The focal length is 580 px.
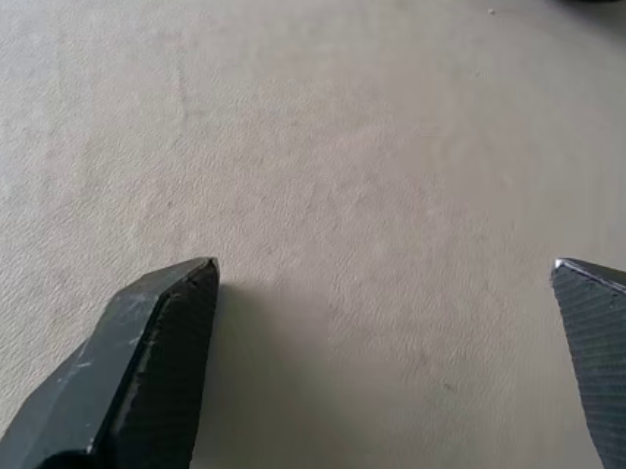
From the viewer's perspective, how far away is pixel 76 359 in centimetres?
6.7

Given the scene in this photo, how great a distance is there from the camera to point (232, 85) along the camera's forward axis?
127 mm

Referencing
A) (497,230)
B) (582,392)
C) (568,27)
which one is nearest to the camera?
(582,392)

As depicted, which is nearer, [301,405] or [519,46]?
[301,405]

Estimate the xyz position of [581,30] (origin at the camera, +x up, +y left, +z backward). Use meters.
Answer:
(0.059, -0.077, -0.164)

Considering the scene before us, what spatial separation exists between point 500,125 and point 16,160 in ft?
0.342

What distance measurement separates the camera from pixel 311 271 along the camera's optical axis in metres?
0.108

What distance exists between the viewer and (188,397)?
80 millimetres

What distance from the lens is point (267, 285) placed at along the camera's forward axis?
0.106 meters

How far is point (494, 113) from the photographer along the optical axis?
0.138m

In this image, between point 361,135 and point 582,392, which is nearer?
point 582,392

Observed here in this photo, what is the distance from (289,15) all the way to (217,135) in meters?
0.043

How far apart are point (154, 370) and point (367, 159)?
0.070 meters

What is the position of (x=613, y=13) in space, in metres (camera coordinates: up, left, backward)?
(0.067, -0.090, -0.171)

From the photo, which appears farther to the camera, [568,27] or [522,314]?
[568,27]

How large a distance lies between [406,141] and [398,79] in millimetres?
19

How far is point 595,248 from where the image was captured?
12.2 centimetres

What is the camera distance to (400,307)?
0.107 meters

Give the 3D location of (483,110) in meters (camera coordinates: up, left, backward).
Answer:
(0.030, -0.041, -0.138)

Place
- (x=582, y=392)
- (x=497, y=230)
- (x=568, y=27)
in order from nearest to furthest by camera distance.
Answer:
(x=582, y=392) → (x=497, y=230) → (x=568, y=27)

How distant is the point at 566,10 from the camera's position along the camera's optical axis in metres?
0.168

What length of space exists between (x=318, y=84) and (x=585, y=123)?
68mm
